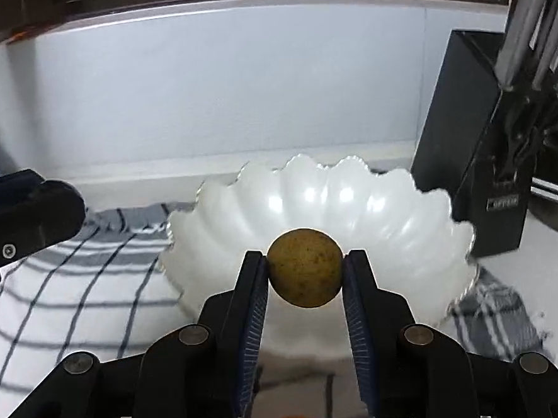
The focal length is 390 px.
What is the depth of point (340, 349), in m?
0.283
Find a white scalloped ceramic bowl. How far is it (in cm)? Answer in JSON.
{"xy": [416, 247], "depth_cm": 37.9}
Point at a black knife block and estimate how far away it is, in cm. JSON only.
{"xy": [461, 145], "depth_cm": 36.6}
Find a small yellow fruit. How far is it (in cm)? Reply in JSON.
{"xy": [304, 259], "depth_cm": 11.8}
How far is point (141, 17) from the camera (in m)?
0.414
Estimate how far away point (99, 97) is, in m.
0.443
